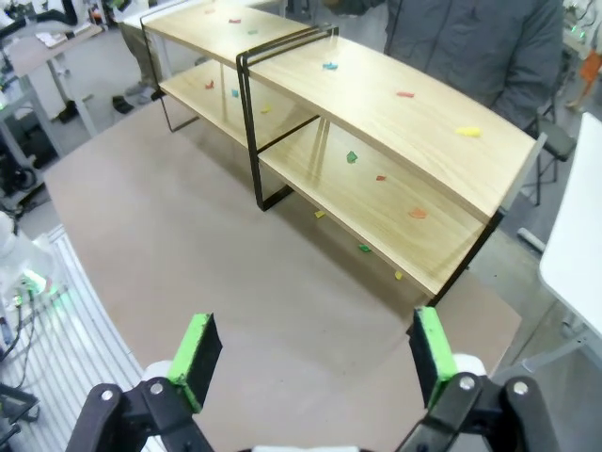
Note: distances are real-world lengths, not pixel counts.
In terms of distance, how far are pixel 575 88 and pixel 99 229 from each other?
4.527m

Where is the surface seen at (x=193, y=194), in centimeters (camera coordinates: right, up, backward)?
(-25.6, 9.0, -77.1)

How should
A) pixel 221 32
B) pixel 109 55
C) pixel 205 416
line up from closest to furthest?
pixel 205 416 → pixel 221 32 → pixel 109 55

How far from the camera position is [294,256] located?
26.73 inches

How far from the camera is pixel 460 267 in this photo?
1.266 feet

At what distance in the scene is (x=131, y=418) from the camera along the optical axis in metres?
0.083

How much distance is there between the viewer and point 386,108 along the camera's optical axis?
404 millimetres

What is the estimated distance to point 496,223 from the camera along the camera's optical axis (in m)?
0.311

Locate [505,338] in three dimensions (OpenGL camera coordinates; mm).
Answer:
(406, -211, -569)

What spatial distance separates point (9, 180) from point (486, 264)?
293.9 cm

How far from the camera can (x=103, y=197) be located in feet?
2.522

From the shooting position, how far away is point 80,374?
2.104ft

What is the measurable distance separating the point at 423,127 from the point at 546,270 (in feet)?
1.856

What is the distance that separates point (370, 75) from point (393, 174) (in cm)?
19.9

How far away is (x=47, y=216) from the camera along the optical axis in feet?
5.956

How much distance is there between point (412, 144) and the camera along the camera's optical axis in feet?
1.198

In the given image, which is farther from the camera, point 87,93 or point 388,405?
point 87,93

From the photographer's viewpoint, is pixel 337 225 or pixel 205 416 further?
pixel 337 225

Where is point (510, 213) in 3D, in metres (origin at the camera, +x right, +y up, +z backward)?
(1.305, 0.121, -1.848)

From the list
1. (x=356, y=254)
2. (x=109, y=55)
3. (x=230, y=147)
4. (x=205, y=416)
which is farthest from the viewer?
(x=109, y=55)

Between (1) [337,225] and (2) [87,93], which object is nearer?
(1) [337,225]

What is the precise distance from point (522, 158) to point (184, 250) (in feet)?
2.069

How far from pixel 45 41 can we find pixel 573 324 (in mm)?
3681
